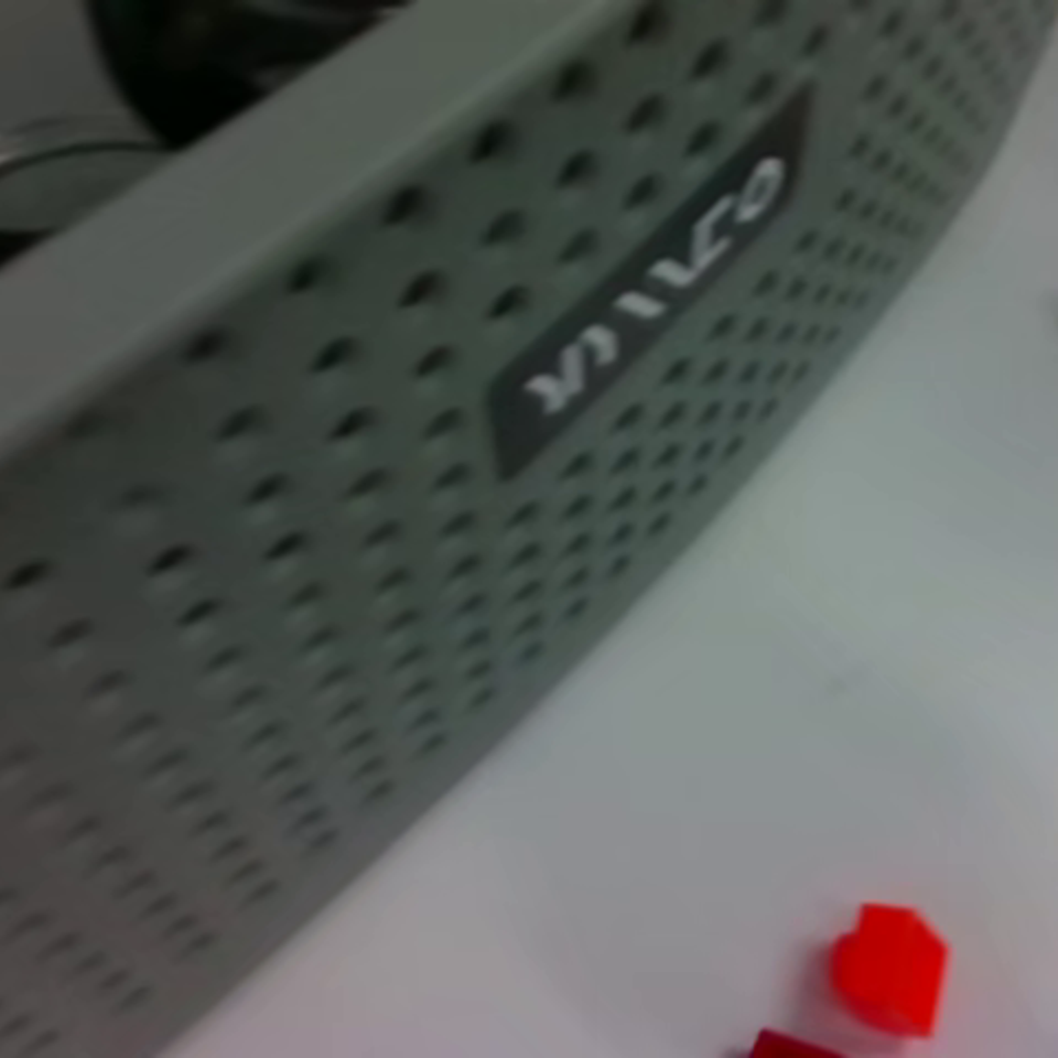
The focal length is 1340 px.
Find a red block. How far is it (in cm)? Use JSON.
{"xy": [887, 964], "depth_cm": 20.9}
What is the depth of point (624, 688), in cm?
24.4
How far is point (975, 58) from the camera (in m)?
0.215
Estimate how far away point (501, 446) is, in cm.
14.9
